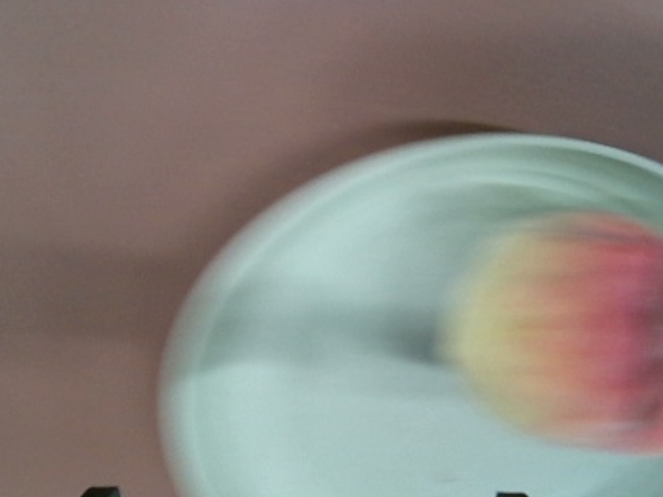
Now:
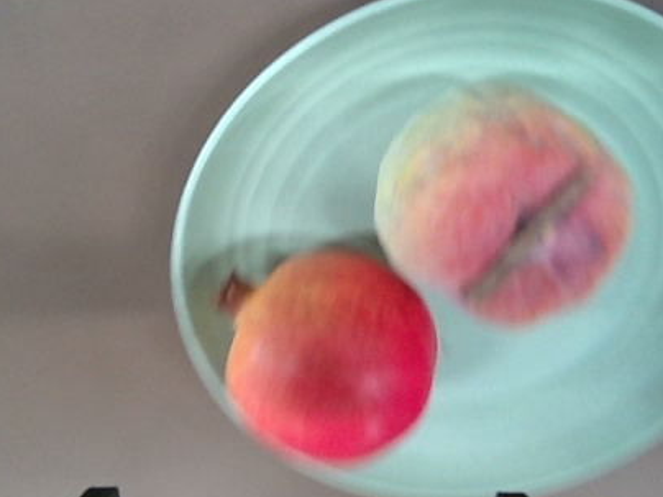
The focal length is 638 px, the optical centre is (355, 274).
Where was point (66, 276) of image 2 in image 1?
[67, 362]
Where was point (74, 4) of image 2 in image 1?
[126, 96]
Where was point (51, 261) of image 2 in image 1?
[54, 345]
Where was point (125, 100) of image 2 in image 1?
[162, 196]
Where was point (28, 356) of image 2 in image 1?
[11, 439]
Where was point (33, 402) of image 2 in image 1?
[7, 486]
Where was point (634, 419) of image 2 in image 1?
out of view
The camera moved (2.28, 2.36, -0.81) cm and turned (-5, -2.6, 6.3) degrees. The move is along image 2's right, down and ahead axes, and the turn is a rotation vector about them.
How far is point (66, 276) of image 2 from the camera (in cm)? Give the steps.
Match in image 1: (67, 362)
Lens distortion: small
Without the rotation = (67, 362) rotated by (5, 2.6, -6.3) degrees = (112, 333)
Shift in y = 333 − 276 = 57 px
Pixels from centre = 333 − 274 = 59 px
Depth = (focal length × move down − pixels from centre × move ahead) ÷ shift = (638 × 2.36 − 59 × (-0.81)) ÷ 57 = (1505.68 − (-47.79)) ÷ 57 = 1553.47 ÷ 57 = 27.3 cm
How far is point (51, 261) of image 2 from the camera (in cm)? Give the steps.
Match in image 1: (54, 345)
Lens distortion: small
Without the rotation = (54, 345) rotated by (5, 2.6, -6.3) degrees = (97, 318)
Shift in y = 318 − 261 = 57 px
Pixels from centre = 318 − 274 = 44 px
Depth = (focal length × move down − pixels from centre × move ahead) ÷ shift = (638 × 2.36 − 44 × (-0.81)) ÷ 57 = (1505.68 − (-35.64)) ÷ 57 = 1541.32 ÷ 57 = 27.0 cm
